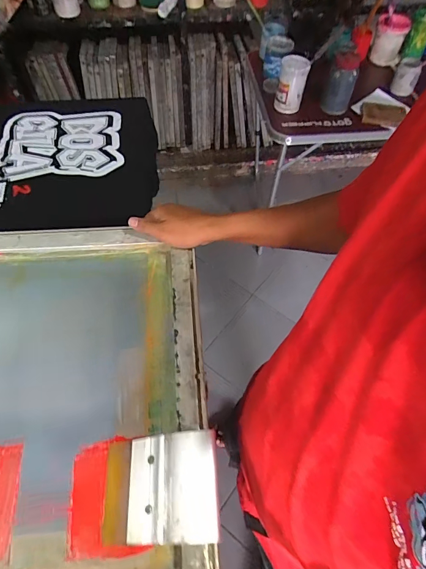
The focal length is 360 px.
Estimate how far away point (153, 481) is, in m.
0.37
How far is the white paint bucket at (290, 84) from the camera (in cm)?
121.5
